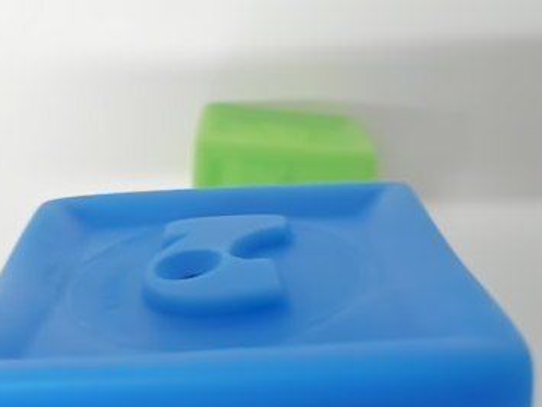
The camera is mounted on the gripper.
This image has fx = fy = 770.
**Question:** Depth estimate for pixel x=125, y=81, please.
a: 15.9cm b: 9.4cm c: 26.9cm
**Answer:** c

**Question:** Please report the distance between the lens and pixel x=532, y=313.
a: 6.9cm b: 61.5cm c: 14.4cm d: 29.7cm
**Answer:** d

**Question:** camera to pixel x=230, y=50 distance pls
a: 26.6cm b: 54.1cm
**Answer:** a

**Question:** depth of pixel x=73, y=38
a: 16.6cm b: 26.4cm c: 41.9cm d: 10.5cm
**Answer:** b

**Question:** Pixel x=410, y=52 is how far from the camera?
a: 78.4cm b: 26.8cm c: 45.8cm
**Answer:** b

